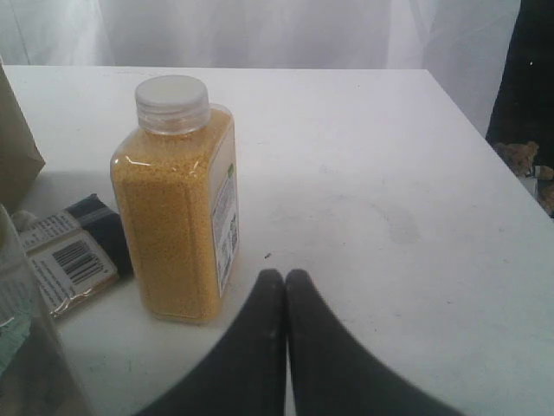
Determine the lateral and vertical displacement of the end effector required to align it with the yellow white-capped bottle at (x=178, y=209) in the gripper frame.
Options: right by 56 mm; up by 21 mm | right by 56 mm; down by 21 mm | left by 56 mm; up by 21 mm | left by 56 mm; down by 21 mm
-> left by 56 mm; down by 21 mm
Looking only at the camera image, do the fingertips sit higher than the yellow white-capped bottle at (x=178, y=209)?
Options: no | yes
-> no
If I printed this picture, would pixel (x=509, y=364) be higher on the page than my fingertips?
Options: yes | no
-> no
